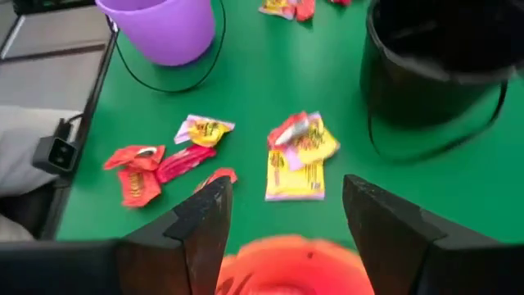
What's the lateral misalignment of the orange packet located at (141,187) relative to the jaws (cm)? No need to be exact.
Left by 18 centimeters.
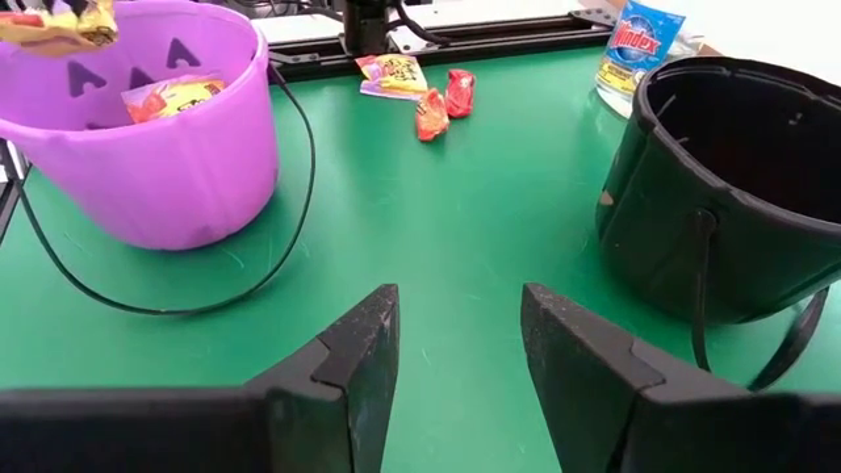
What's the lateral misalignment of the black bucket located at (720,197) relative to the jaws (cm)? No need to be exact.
Right by 15 centimeters.
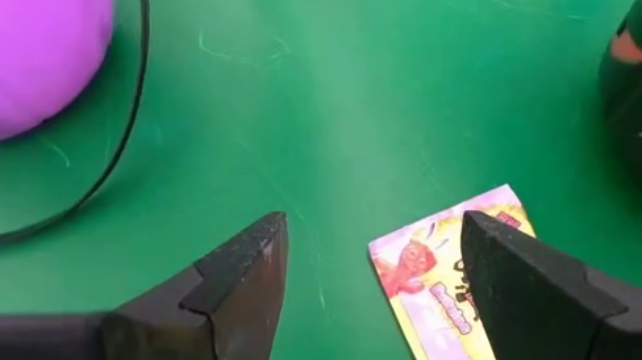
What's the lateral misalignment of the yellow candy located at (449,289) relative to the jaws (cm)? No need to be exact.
Right by 4 centimeters.
